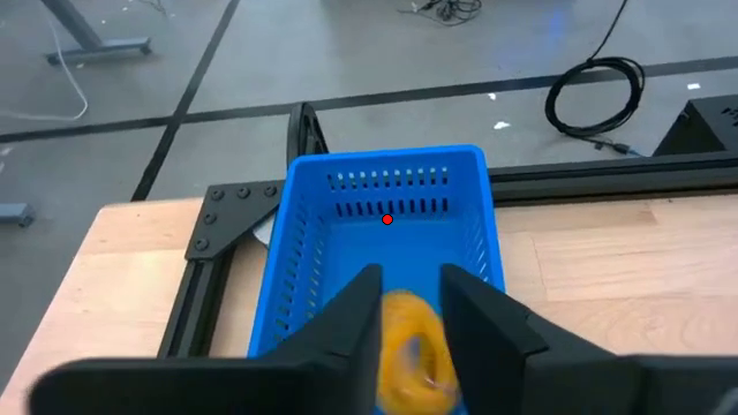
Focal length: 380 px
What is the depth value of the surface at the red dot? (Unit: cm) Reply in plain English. The depth is 25.0 centimeters.
